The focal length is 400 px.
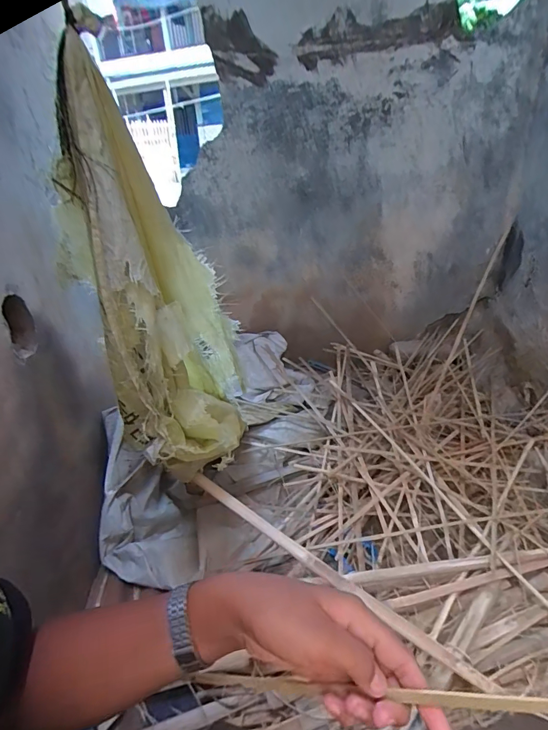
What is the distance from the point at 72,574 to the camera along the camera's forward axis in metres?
0.722

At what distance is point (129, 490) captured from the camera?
0.854 meters

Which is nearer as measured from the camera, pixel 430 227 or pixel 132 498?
pixel 132 498

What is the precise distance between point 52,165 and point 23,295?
22.3 cm

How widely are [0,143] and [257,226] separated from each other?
78.2cm

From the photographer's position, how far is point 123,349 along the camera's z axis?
0.549 metres

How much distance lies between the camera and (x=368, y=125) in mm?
1142

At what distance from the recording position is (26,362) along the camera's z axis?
64.9 centimetres

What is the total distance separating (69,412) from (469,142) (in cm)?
128.6

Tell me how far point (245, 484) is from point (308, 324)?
0.658 metres

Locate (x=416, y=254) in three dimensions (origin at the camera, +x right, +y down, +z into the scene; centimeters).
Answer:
(47.6, -36.8, 134.9)

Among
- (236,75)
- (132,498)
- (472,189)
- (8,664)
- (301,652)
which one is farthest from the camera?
(472,189)

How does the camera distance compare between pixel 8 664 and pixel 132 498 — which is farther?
pixel 132 498

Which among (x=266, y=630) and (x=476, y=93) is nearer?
(x=266, y=630)

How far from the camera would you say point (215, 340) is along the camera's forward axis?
2.506 feet

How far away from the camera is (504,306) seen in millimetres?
1364

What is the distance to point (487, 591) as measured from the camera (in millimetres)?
709

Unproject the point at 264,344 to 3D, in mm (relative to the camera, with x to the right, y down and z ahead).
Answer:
(-33, -68, 1332)

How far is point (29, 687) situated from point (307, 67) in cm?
130.8

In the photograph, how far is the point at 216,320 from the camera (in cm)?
72.4

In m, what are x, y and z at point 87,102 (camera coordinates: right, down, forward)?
(-0.212, -0.299, 0.459)

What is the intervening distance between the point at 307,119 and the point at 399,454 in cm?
97.0

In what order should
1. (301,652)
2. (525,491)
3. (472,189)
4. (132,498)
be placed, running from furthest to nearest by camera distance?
1. (472,189)
2. (525,491)
3. (132,498)
4. (301,652)
